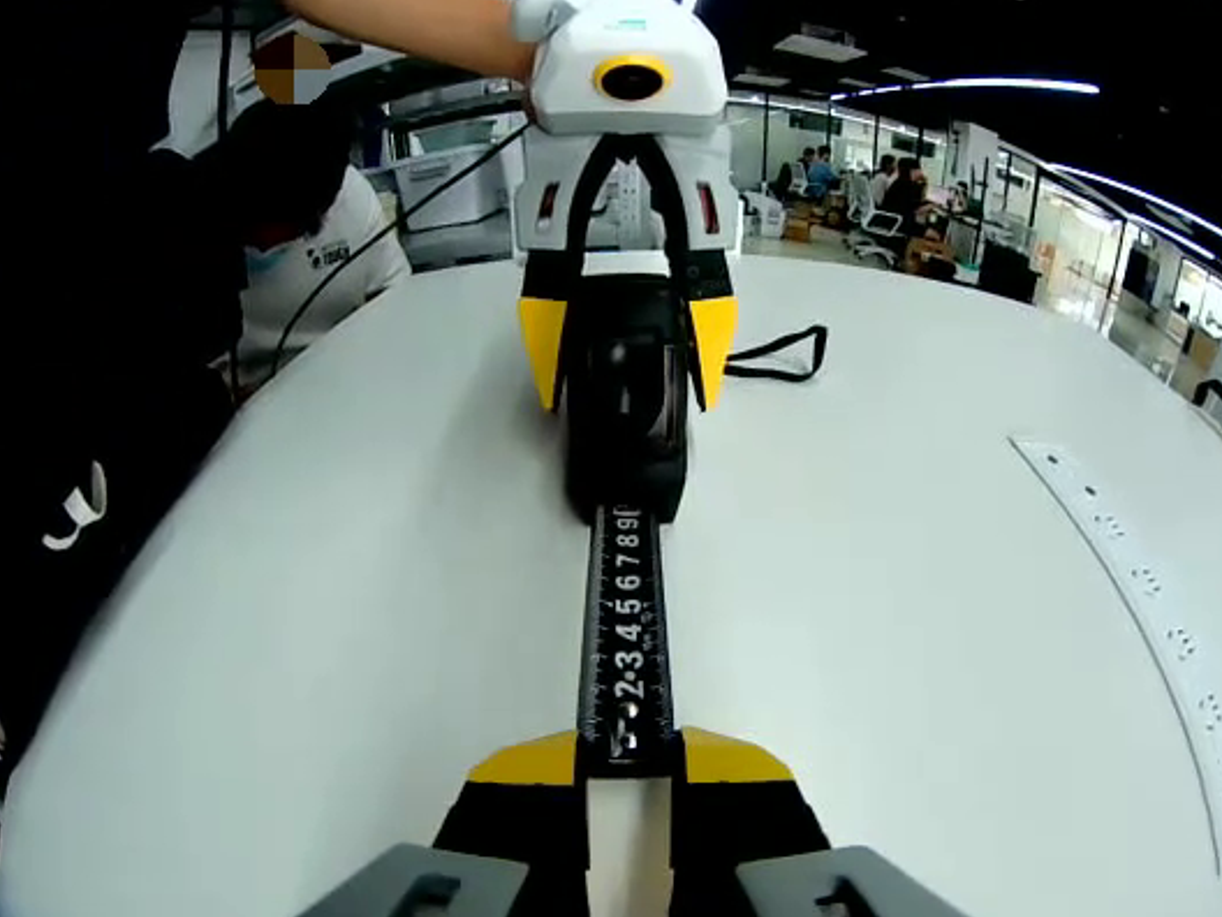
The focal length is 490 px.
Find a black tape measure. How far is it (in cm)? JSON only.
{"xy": [623, 723], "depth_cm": 11.8}
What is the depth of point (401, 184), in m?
1.05
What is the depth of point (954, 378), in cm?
30.5
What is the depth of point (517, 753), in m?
0.09
